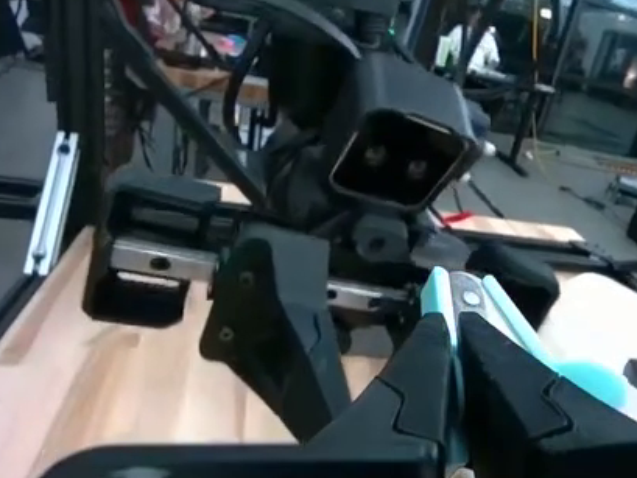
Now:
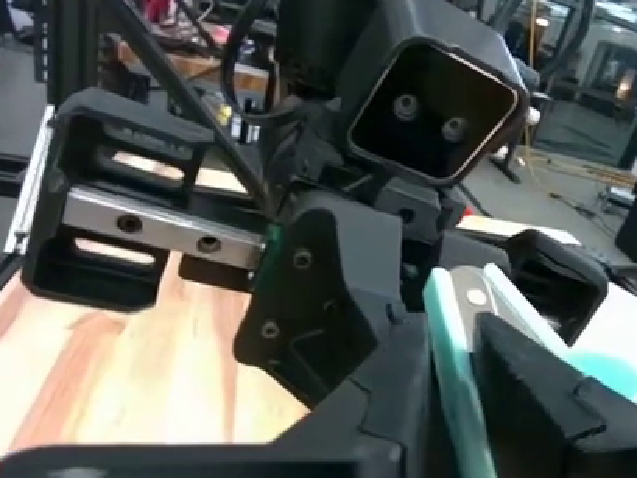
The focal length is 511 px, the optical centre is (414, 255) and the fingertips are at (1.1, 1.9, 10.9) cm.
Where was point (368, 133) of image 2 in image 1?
[346, 175]
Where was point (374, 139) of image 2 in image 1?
[352, 180]
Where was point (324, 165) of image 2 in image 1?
[311, 203]
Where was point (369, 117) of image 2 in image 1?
[346, 164]
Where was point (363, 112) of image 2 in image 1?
[340, 162]
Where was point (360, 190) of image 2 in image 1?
[340, 223]
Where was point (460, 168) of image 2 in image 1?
[426, 197]
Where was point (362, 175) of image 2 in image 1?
[341, 211]
